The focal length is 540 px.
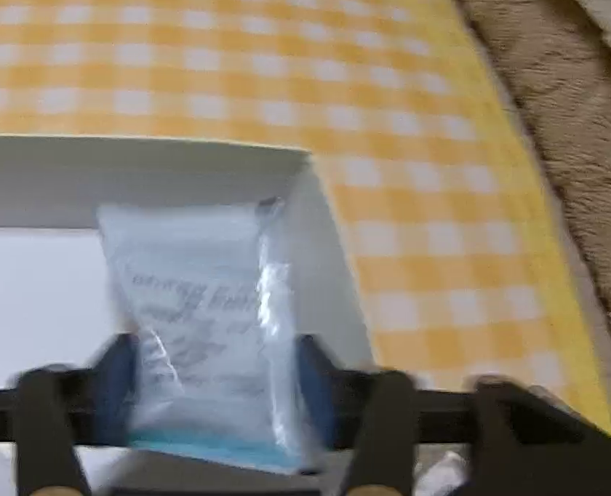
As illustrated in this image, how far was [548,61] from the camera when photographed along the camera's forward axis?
32.5cm

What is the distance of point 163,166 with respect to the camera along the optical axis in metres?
0.199

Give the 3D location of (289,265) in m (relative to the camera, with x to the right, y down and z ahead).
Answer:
(-0.006, 0.007, 0.219)

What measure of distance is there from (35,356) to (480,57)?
0.361 meters

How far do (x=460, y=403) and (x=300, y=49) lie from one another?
0.270 m

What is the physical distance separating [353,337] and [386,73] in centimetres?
21.2

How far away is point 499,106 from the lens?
354 millimetres

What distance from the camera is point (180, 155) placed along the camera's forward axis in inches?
7.79

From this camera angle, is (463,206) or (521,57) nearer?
(463,206)

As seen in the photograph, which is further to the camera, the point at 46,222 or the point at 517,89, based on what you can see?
the point at 517,89

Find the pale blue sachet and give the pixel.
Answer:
(201, 311)

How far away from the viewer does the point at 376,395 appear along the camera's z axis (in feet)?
0.310

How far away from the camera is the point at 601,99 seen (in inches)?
11.41

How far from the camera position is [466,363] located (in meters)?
0.239

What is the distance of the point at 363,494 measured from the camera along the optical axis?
6.5 centimetres

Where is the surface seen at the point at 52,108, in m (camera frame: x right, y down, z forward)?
(-0.124, -0.069, 0.241)

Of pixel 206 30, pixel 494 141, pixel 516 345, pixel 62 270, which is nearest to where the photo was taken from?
pixel 62 270

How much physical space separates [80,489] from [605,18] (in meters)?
0.341
